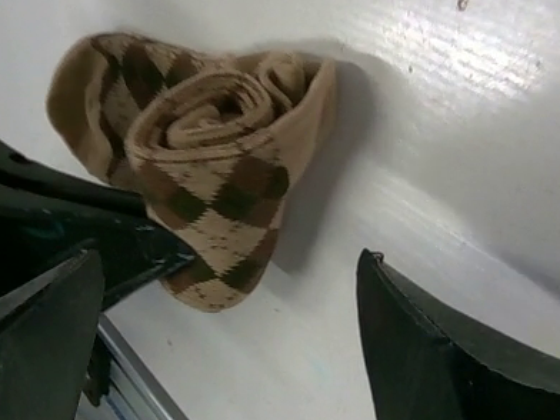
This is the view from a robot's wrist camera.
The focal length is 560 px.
[request] Is the camera more than 3.8 inches away from the spiral near (223, 150)?
[a] Yes
[b] No
[reply] a
[request] i need the depth for the surface at (427, 240)
[a] 6.9 inches
[b] 15.2 inches
[c] 33.2 inches
[d] 72.9 inches
[reply] a
[request] I'd like the distance from the camera to the surface at (75, 199).
[a] 8.2 inches
[b] 4.6 inches
[reply] a
[request] Please tell me the depth of the surface at (206, 363) as seen from the camera.
[a] 22.9 inches
[b] 12.1 inches
[c] 6.3 inches
[reply] b
[request] Using depth, how far is the spiral near (223, 150) from the surface at (427, 240)?
[a] 1.0 inches
[b] 1.6 inches
[c] 2.7 inches
[d] 4.5 inches
[reply] c
[request] Say which is nearer to the lens: the surface at (390, 103) or the surface at (220, 349).
[a] the surface at (390, 103)
[b] the surface at (220, 349)
[reply] a
[request] Distance from camera to the surface at (293, 233) minus distance to the surface at (397, 390): what is it?
[a] 4.4 inches
[b] 2.7 inches
[reply] a
